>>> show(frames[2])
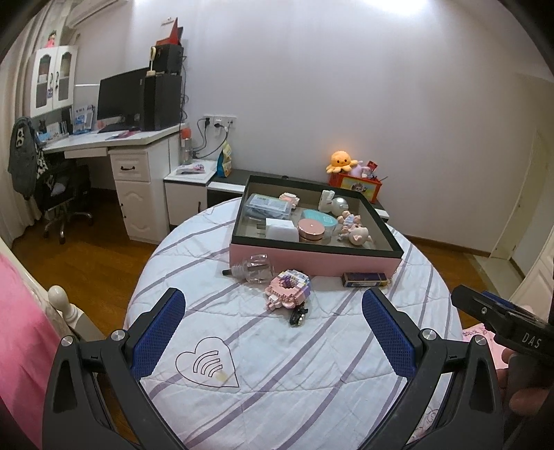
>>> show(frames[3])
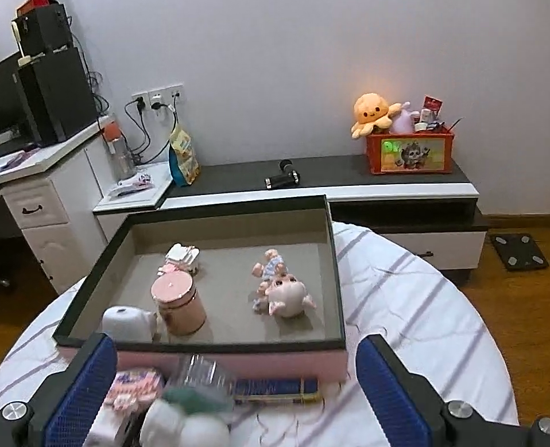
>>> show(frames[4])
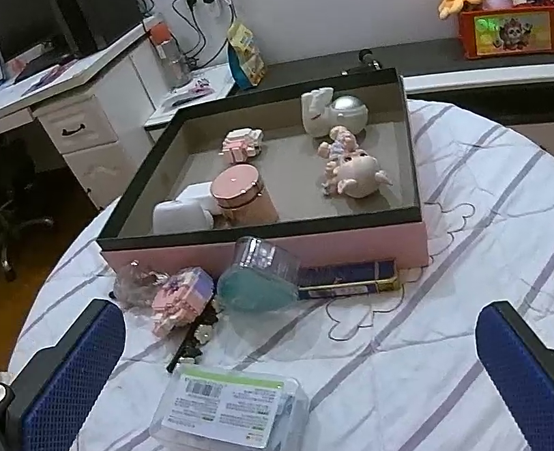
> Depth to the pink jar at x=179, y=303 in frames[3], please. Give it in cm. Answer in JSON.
{"result_cm": 32.1}
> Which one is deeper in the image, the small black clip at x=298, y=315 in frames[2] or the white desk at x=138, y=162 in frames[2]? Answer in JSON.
{"result": "white desk"}
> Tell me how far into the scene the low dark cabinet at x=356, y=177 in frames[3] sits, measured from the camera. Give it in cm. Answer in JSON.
{"result_cm": 127.2}
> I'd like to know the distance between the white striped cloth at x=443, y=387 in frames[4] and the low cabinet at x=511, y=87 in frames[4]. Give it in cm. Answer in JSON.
{"result_cm": 106.1}
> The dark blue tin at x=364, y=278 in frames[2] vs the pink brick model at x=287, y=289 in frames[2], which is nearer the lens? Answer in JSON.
{"result": "pink brick model"}
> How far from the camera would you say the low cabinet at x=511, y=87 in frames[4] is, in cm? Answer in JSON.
{"result_cm": 99.6}
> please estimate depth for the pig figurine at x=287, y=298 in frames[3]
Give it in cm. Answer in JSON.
{"result_cm": 33.1}
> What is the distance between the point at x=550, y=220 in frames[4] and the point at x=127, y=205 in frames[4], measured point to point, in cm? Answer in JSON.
{"result_cm": 38.1}
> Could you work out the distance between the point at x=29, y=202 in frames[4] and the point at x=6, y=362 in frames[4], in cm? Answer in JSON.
{"result_cm": 109.3}
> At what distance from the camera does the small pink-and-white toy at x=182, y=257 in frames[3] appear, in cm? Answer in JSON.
{"result_cm": 41.0}
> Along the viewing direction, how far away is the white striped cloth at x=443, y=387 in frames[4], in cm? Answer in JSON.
{"result_cm": 22.6}
